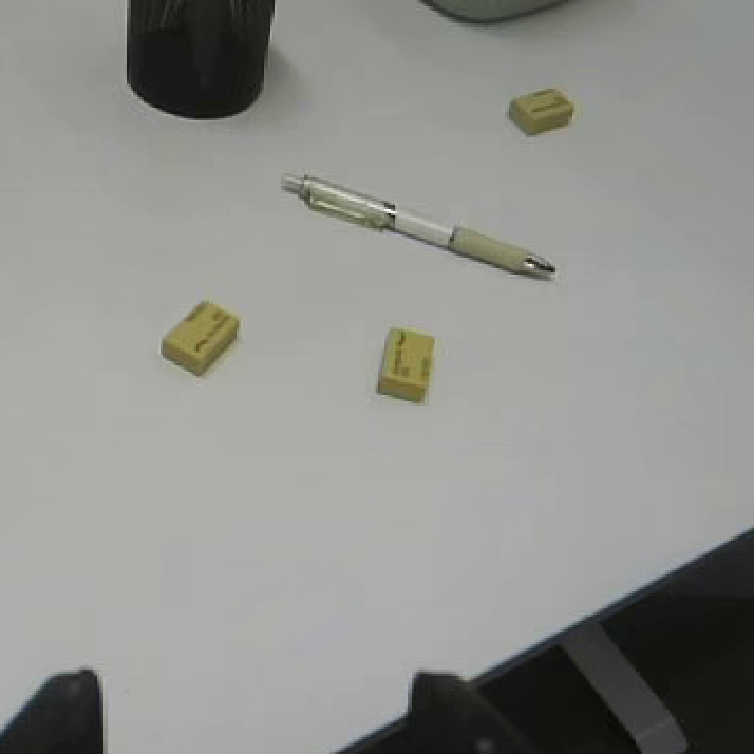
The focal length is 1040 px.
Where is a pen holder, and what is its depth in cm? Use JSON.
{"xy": [195, 51], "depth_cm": 54.3}
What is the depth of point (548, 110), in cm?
59.3
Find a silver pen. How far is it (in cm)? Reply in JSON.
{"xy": [330, 199], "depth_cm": 53.3}
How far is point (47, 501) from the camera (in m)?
0.406
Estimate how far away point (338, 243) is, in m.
0.520
